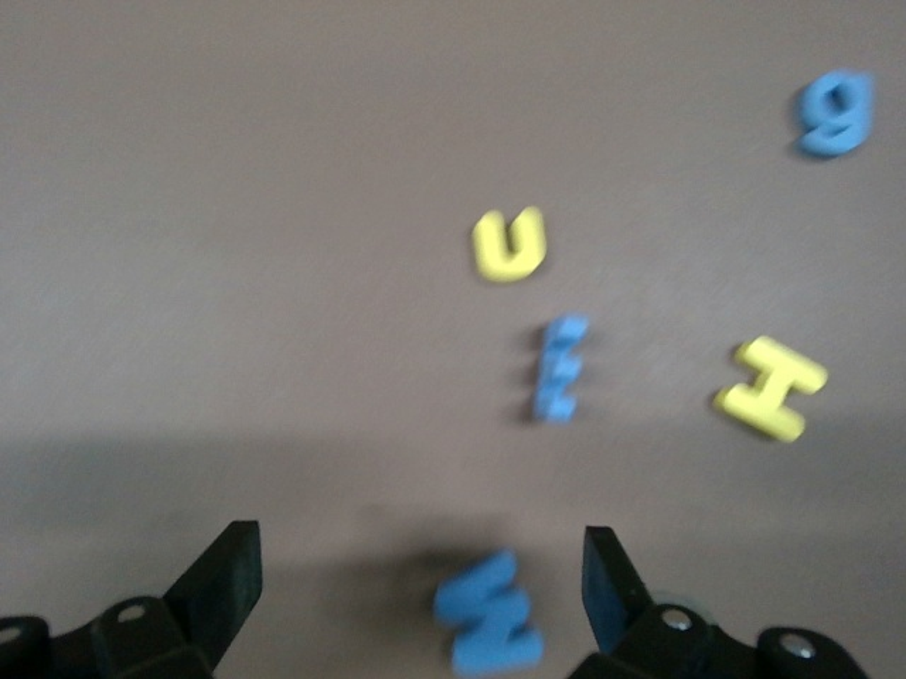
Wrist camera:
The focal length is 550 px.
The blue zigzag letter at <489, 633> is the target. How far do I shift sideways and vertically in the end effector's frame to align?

right: 2.1 cm, down: 4.2 cm

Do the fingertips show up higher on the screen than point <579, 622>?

yes

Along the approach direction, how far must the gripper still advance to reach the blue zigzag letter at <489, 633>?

about 2.5 cm

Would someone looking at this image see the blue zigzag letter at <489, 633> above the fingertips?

no

